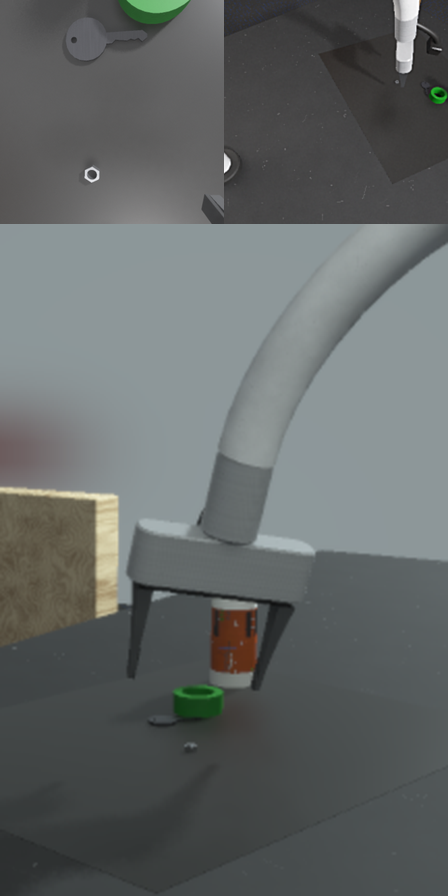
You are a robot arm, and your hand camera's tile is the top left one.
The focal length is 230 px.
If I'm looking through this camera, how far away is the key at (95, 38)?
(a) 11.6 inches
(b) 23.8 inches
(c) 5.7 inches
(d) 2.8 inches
(c) 5.7 inches

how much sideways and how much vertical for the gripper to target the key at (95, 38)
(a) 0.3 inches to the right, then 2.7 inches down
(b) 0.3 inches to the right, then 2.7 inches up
(b) 0.3 inches to the right, then 2.7 inches up

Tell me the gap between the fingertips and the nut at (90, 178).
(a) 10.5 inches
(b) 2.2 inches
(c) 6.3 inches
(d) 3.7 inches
(b) 2.2 inches

